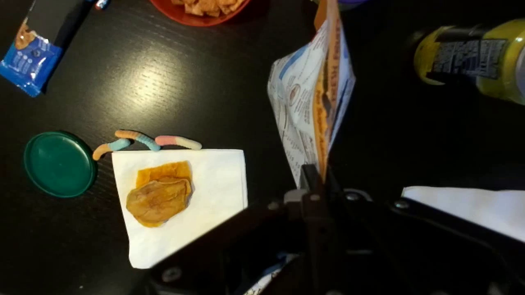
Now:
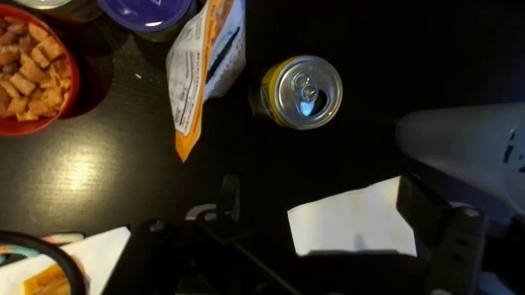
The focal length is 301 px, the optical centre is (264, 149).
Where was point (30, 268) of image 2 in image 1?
[148, 160]
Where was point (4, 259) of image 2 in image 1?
[128, 144]
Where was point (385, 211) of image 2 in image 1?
[509, 222]
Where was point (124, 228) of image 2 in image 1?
[241, 151]
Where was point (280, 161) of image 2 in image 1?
[418, 133]
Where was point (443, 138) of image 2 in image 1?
out of view
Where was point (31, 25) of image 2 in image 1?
out of view
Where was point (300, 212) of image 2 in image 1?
[417, 192]
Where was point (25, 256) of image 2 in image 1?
[148, 148]
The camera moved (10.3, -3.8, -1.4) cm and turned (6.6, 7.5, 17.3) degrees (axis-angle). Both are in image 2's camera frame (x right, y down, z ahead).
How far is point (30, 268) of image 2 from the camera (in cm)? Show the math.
Match in image 1: (148, 160)
Lens distortion: small
Corrected for the turn = (148, 160) rotated by (-6.6, -7.5, -17.3) degrees = (113, 239)
Disparity in x = 113 - 30 = 83 px
Pixels from centre = 113 - 264 = -151 px
Depth = (focal length * move right - pixels from centre * move ahead) / disparity = (301 * 10.3 - (-151) * (-1.4)) / 83 = (3100.3 - 211.4) / 83 = 2888.9 / 83 = 34.8 cm
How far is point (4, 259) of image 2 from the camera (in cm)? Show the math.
Match in image 1: (128, 144)
Lens distortion: small
Corrected for the turn = (128, 144) rotated by (-6.6, -7.5, -17.3) degrees = (86, 230)
Disparity in x = 86 - 4 = 82 px
Pixels from centre = 86 - 264 = -178 px
Depth = (focal length * move right - pixels from centre * move ahead) / disparity = (301 * 10.3 - (-178) * (-1.4)) / 82 = (3100.3 - 249.2) / 82 = 2851.1 / 82 = 34.8 cm
